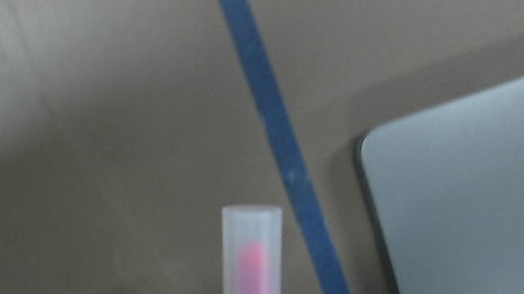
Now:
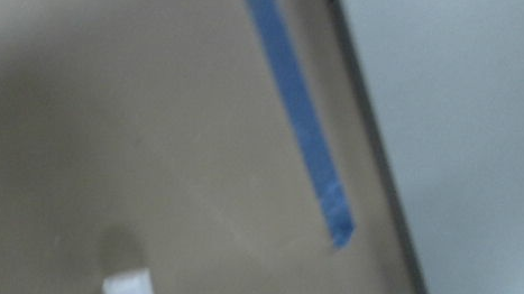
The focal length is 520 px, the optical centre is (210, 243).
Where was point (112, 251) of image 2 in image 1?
out of view
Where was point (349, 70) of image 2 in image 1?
[386, 271]
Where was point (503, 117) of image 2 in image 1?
out of view
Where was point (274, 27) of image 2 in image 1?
[321, 234]
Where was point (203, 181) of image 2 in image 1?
out of view
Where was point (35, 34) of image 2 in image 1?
[116, 238]
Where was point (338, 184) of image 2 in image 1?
out of view
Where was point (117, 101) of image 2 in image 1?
[181, 293]
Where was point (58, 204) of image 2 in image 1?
out of view
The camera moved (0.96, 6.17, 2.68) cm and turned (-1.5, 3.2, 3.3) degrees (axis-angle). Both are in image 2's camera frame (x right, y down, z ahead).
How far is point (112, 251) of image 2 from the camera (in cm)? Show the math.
Same point in image 1: out of view, so can't triangulate
Estimated depth ≈ 18.1 cm
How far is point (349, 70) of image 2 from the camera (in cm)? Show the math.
Same point in image 1: (386, 271)
Lens distortion: small
Corrected for the turn = (386, 271) rotated by (1.5, -3.2, -3.3) degrees = (355, 248)
Disparity in y = 248 - 70 = 178 px
Pixels from centre = 248 - 243 = 5 px
Depth = (focal length · move down - pixels from centre · move ahead) / disparity = (520 · 6.17 - 5 · 2.68) / 178 = (3208.4 - 13.4) / 178 = 3195 / 178 = 17.9 cm
